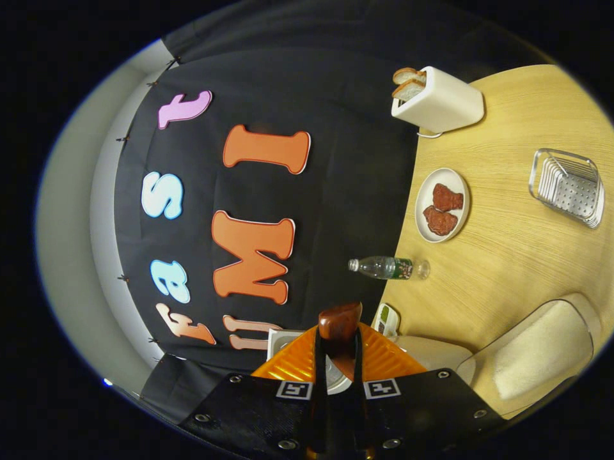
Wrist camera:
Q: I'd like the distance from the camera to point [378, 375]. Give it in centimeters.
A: 6.3 centimetres
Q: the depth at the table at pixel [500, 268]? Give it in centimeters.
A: 23.8 centimetres
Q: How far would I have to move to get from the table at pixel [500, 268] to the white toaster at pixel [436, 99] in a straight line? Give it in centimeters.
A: 38.7 centimetres
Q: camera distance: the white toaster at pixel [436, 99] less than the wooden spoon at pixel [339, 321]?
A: No
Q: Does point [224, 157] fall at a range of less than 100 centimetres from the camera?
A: Yes
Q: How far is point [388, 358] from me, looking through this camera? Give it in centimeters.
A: 7.6 centimetres
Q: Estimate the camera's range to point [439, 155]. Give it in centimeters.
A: 46.4 centimetres
